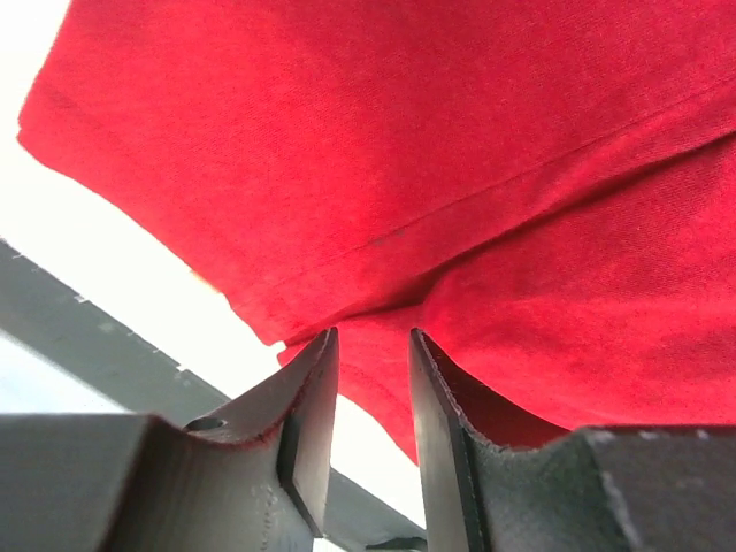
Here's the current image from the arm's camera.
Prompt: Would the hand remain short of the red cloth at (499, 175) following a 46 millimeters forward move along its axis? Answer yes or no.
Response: No.

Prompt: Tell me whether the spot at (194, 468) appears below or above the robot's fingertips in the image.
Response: Below.

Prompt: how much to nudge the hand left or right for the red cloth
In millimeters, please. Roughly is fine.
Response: Right: 34 millimeters.

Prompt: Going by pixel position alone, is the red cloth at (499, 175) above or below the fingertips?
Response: Above.

